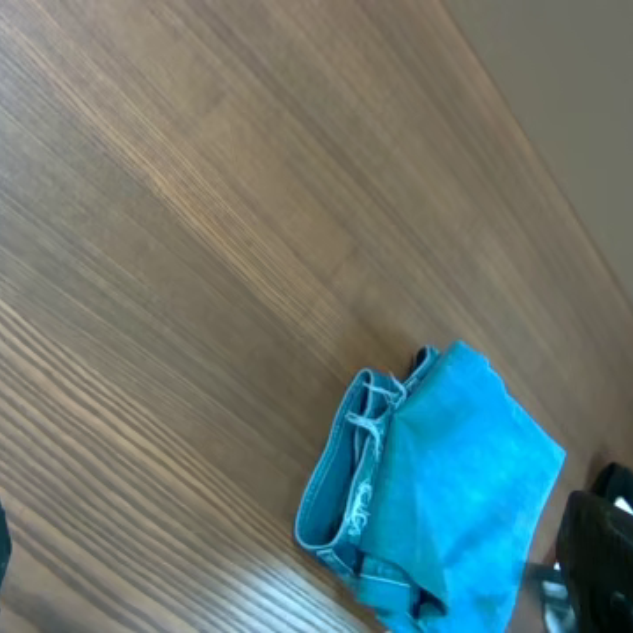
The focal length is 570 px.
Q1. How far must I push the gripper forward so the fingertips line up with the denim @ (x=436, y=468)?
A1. Approx. 0.305 m.

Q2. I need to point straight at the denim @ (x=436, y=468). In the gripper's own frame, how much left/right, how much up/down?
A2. 0.126 m right, then 0.253 m down.

